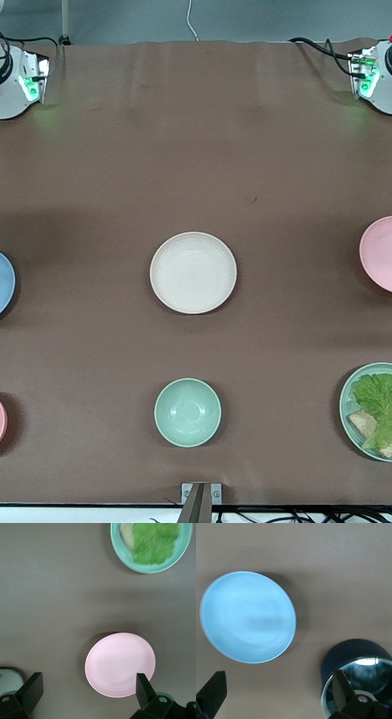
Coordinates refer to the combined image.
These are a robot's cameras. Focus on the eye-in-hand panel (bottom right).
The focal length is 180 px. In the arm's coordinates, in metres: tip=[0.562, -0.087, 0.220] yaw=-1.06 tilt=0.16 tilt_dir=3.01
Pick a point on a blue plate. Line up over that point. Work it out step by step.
Blue plate: pixel (247, 617)
Where the gripper would land: (294, 612)
Error right in the image ≈ -0.104 m
Error up in the image ≈ -0.017 m
Image right, in the arm's axes = (cos(yaw), sin(yaw)) = (cos(-1.06), sin(-1.06)) = (0.489, -0.872)
Image up, in the arm's axes = (-sin(yaw), cos(yaw)) = (0.872, 0.489)
Move = error right × image right + error up × image up = -0.104 × (0.489, -0.872) + (-0.017) × (0.872, 0.489) = (-0.066, 0.082) m
Goal = tip + move = (0.562, -0.087) + (-0.066, 0.082) = (0.496, -0.005) m
Length of the move = √((-0.066)² + 0.082²) = 0.105 m
Lined up already (within 0.02 m)? 0.105 ≥ 0.02, so no
